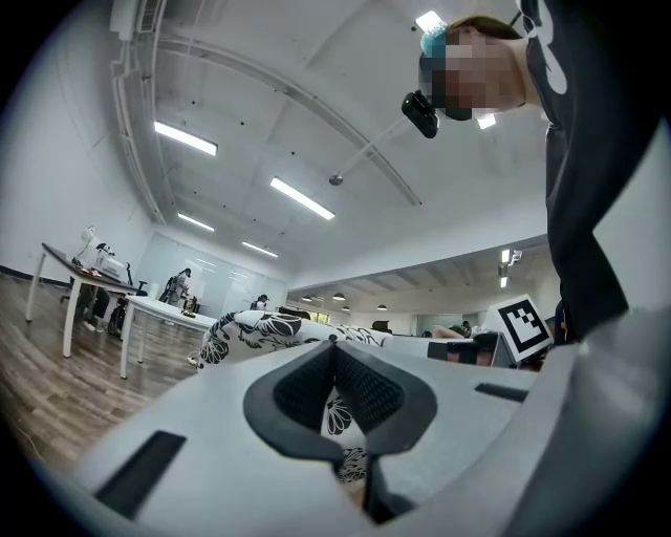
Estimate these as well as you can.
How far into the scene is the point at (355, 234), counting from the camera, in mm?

Looks like 4118 millimetres.

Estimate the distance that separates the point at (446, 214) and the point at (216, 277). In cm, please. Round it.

About 653 centimetres.

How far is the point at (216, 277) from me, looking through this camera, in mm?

The point at (216, 277) sits about 4669 millimetres away.

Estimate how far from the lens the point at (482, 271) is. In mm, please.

Roughly 4587 millimetres.

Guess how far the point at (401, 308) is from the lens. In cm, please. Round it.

The point at (401, 308) sits about 641 centimetres away.

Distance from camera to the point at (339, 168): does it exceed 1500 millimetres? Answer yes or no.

yes

